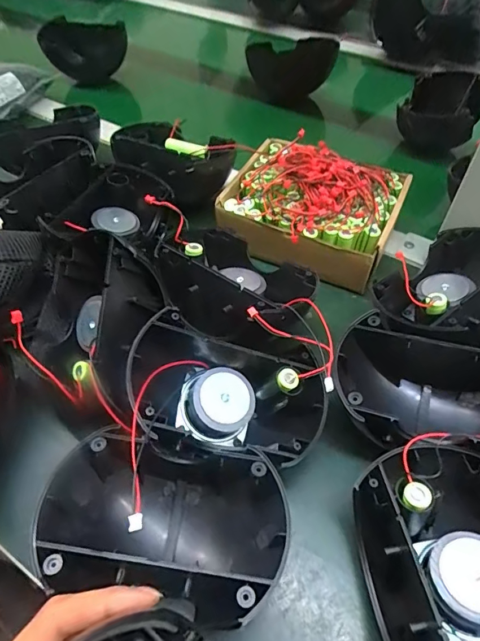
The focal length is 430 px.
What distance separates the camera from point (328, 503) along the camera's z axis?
30.1cm

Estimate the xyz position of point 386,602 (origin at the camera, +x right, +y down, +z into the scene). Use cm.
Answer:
(8.5, 16.3, 24.9)

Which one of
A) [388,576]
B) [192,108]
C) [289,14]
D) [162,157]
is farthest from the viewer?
[192,108]

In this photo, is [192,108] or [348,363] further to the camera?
[192,108]

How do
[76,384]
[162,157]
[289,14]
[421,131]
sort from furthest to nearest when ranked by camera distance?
[289,14]
[421,131]
[162,157]
[76,384]

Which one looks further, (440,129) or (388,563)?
(440,129)

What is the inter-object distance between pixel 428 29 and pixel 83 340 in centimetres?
73.8

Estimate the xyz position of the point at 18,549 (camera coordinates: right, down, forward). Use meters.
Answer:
(-0.153, 0.158, 0.298)

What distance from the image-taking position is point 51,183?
432 mm

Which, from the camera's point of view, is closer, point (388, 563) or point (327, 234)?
point (388, 563)

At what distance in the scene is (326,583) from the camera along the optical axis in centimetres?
27.2

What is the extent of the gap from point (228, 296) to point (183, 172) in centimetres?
16.2

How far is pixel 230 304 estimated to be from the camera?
12.94 inches

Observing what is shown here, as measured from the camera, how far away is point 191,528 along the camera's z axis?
0.284 meters

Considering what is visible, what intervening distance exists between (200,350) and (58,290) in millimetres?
141

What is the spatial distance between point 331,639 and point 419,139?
557mm

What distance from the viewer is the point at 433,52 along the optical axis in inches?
28.13

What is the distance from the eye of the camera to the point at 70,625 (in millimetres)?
198

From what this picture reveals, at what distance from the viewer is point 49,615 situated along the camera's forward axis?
0.657 feet

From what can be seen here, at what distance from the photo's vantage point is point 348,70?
808mm

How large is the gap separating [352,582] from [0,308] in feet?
1.065

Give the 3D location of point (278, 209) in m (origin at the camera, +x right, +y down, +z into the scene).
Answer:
(0.036, -0.103, 0.403)

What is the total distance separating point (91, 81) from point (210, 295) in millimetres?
585
